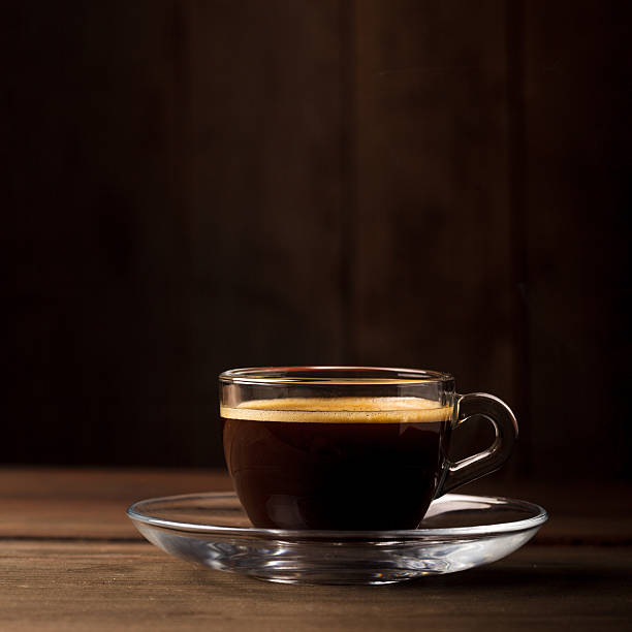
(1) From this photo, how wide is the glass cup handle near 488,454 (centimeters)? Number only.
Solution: 2.1
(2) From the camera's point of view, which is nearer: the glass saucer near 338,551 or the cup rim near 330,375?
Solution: glass saucer
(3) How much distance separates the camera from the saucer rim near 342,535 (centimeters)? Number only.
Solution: 44.2
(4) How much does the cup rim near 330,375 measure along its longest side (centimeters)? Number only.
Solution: 8.2
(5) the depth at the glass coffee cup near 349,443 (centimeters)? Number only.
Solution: 47.7
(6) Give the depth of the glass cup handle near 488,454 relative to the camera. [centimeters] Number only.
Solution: 50.8
